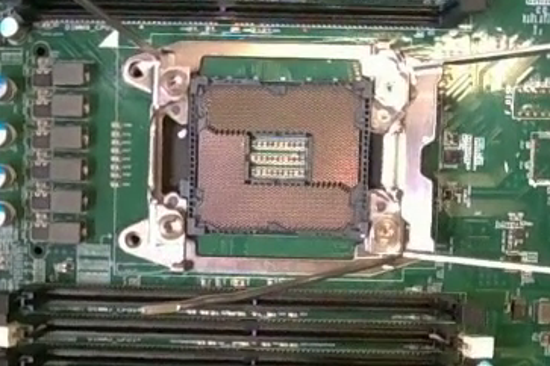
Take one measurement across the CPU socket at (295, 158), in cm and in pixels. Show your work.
True size ≈ 8.5 cm
Edges: (151, 155), (419, 161)
Size in the image = sqrt((419 - 151)^2 + (161 - 155)^2) = 268 px
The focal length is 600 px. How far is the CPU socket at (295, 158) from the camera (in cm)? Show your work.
Distance = focal length * true size / size in the image = 600 * 8.5 / 268 = 19.0 cm
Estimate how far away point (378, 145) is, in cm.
19.6
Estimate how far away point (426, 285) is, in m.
0.198
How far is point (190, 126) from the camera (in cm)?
19.4
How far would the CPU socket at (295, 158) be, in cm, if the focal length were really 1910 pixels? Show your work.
Distance = focal length * true size / size in the image = 1910 * 8.5 / 268 = 60.6 cm
